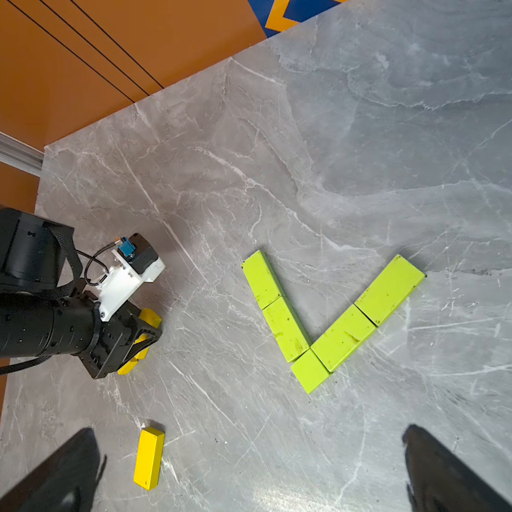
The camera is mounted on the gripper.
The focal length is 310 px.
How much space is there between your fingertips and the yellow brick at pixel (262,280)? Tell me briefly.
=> My estimate: 0.266m.
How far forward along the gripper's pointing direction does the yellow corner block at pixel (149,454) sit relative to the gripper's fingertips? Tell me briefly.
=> Something like 0.192m.
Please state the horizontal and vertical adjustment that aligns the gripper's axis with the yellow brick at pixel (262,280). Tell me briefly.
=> It's 0.010m right and 0.082m down.
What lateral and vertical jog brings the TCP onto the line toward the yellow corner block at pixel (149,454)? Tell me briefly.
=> Go 0.133m left and 0.287m down.
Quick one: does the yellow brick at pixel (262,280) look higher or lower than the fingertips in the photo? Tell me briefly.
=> The yellow brick at pixel (262,280) is higher in the photo.
